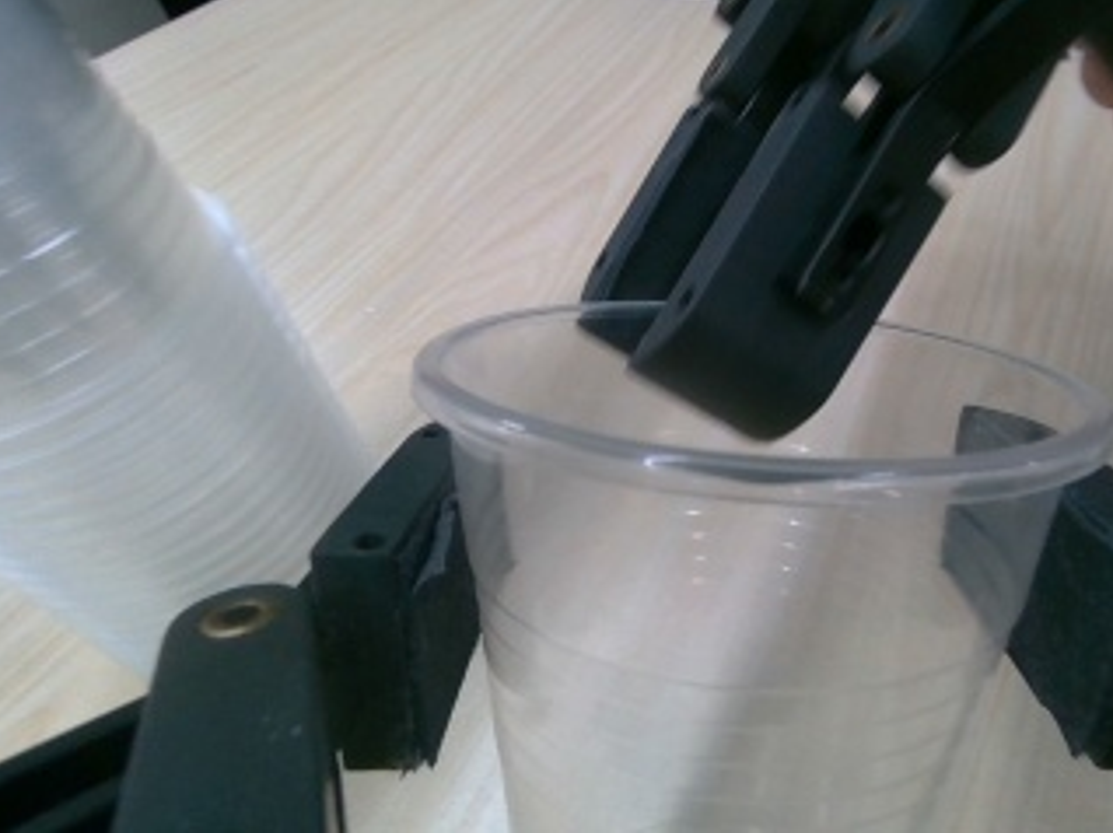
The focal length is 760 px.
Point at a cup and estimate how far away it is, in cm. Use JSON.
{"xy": [757, 596], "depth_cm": 6.3}
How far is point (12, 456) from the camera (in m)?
0.114
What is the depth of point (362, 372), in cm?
24.5
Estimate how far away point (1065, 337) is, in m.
0.231
